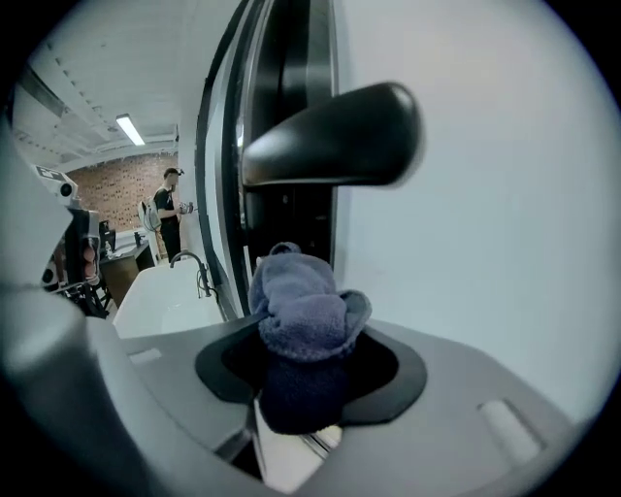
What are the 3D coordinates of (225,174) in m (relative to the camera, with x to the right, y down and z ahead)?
(-0.101, -0.083, 0.149)

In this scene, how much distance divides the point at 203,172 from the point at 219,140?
162.6 centimetres

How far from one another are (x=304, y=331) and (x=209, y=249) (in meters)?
1.814

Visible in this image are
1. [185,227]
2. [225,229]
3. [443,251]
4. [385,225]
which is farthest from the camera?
[185,227]

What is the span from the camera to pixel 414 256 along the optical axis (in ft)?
0.245

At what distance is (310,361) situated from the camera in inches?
2.74

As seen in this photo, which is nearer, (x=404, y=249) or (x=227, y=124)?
(x=404, y=249)

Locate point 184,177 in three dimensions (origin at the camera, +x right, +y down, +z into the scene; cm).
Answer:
(-195.5, -104.6, 172.8)

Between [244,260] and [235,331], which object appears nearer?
[235,331]

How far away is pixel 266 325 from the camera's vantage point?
8.0 cm

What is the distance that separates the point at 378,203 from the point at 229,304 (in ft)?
5.338

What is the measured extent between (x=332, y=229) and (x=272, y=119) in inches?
4.66

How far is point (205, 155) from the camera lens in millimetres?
1189

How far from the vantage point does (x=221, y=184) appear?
15.3 cm

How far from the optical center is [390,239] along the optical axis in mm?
84

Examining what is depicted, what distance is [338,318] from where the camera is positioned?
81 millimetres

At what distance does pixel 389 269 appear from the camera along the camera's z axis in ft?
0.291

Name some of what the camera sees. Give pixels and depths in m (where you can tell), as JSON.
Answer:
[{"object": "cloth", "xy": [306, 311], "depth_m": 0.080}, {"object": "handle", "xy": [336, 141]}, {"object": "person", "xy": [174, 209]}]
